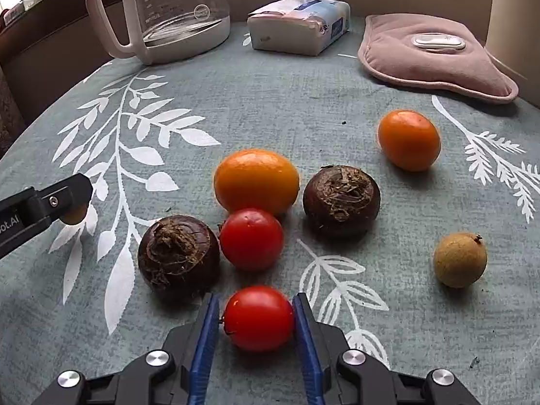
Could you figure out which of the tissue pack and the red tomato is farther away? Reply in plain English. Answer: The tissue pack, I'd say.
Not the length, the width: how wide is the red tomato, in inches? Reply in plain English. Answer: 1.1 in, roughly.
